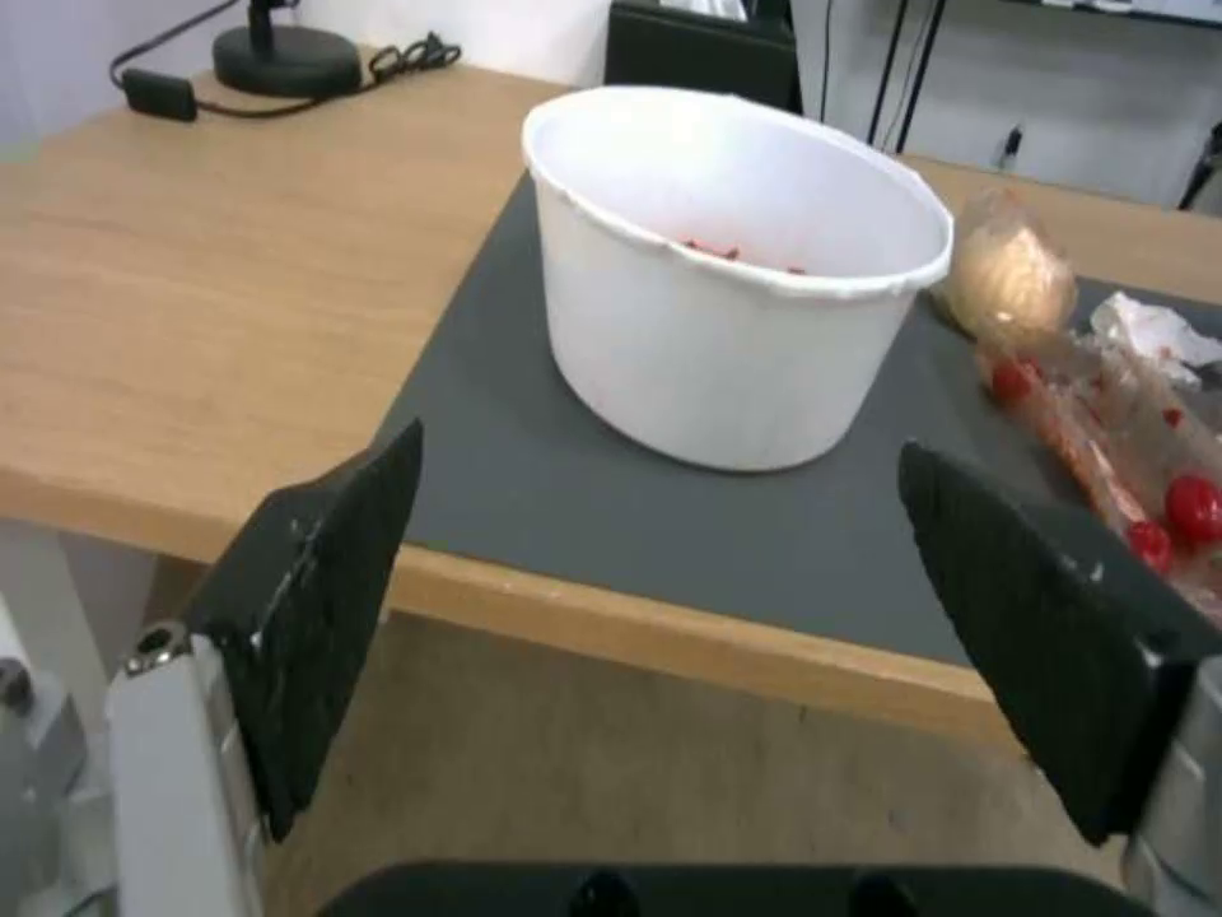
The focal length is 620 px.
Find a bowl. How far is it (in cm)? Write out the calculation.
Pixel: (736, 364)
Endpoints: (540, 225), (894, 337)
Size in the image = √((894 - 540)² + (337 - 225)²) = 371 px
Physical size ≈ 17.8 cm
Depth = focal length × physical size / size in the image = 620 × 17.8 / 371 = 29.7 cm
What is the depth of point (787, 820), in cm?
102.2
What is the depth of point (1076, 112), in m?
2.689
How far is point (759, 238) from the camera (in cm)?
42.8
